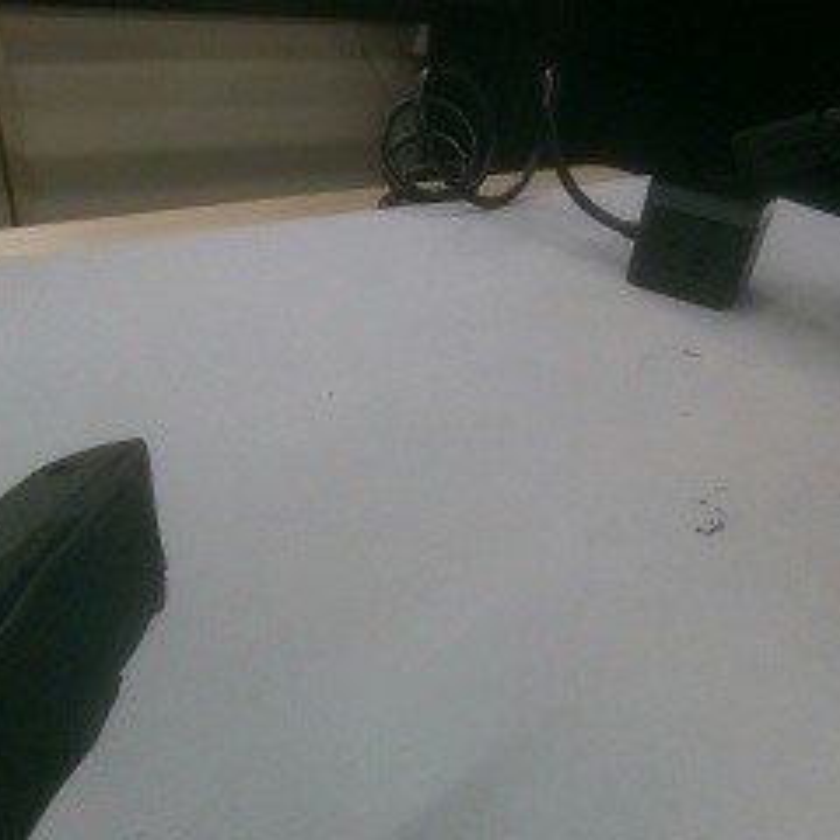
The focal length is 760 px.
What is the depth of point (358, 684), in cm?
17.8
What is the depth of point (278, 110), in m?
1.562
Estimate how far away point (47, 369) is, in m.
0.278
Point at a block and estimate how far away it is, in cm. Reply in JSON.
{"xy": [698, 246], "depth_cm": 39.0}
